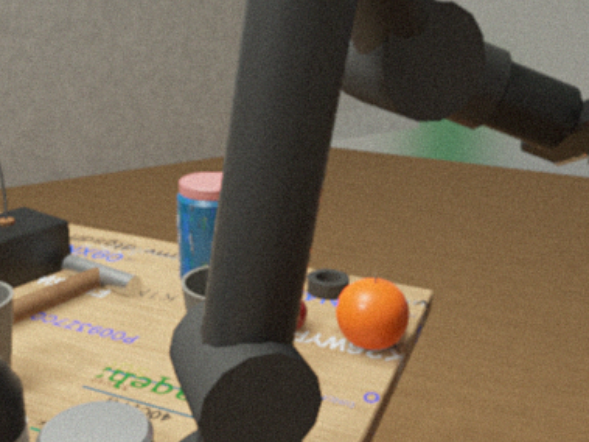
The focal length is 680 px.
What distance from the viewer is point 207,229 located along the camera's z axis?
0.79m

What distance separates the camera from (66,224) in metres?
0.84

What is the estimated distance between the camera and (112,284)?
788 mm

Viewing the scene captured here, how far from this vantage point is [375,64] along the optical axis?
456 millimetres

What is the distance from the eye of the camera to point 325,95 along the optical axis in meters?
0.38

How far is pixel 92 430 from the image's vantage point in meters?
0.50

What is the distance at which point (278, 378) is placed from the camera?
1.338 feet
